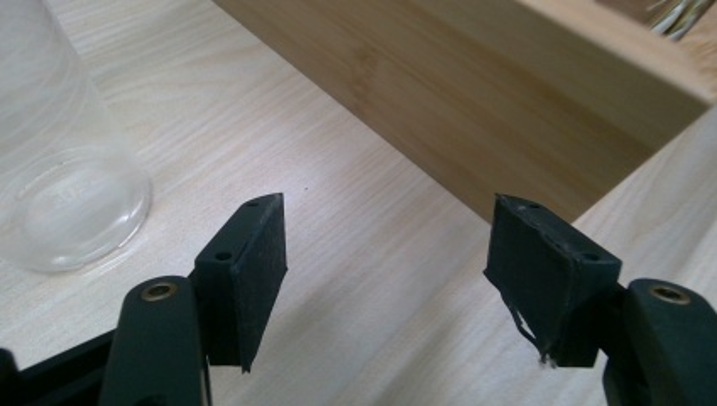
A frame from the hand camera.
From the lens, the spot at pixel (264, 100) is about 163 millimetres away.
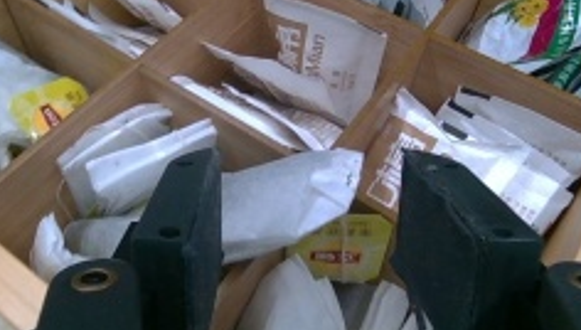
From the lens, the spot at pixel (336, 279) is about 164 millimetres away.
